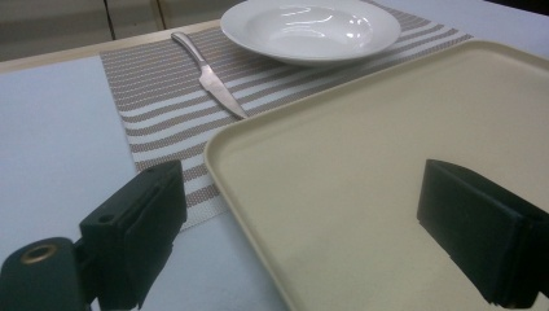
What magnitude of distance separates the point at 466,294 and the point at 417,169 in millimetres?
88

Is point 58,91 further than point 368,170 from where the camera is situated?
Yes

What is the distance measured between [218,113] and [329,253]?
0.521 ft

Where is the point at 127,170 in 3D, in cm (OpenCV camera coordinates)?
(-11.0, 1.1, 20.8)

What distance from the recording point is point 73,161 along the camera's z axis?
0.214 metres

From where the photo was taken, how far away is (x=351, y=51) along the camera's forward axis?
324 mm

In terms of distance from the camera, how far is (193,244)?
16.9 centimetres

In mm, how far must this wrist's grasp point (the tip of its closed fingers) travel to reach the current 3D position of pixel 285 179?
87

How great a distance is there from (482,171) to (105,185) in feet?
0.900

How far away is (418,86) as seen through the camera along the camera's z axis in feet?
0.940

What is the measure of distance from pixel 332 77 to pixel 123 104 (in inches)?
8.41

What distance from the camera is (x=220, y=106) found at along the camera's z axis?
10.51 inches

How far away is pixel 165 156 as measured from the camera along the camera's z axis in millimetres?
219

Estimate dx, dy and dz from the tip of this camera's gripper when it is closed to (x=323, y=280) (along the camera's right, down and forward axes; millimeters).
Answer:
(17, 61, 40)

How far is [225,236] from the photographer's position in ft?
0.568

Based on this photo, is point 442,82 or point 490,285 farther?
point 442,82

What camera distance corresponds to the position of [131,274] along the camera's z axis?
0.207ft

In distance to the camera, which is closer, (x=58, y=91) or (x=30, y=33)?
(x=58, y=91)

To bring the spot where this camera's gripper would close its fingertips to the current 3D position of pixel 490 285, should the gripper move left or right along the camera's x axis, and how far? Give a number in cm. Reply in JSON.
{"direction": "right", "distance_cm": 4.3}

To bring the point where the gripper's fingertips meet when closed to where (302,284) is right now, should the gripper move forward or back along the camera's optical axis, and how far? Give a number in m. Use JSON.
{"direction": "forward", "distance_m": 0.039}

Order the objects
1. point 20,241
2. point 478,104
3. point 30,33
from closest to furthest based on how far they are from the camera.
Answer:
1. point 20,241
2. point 478,104
3. point 30,33

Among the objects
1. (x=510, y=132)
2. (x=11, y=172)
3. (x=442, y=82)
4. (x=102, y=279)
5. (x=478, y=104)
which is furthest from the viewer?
(x=442, y=82)

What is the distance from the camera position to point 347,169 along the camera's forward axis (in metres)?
0.208

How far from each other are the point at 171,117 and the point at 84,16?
56.19 inches

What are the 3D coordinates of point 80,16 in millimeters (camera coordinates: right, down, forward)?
(-889, -640, 1278)

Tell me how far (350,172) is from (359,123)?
2.31 inches

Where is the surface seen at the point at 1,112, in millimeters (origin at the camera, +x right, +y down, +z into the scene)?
(-254, -41, 260)
